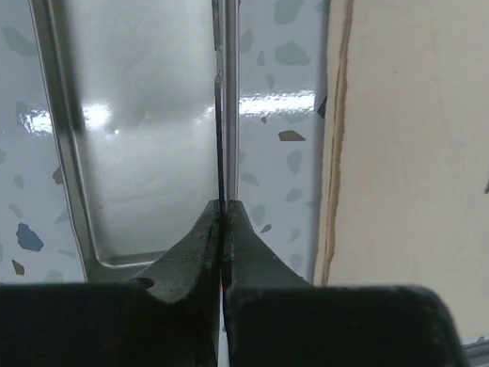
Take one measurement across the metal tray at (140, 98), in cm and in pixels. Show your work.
True span: about 10.1 cm
Edge pixels: (48, 98), (237, 98)
Span in pixels = 237 - 48 = 189 px
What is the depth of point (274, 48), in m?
0.206
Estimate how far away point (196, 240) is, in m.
0.100
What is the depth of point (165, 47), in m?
0.193
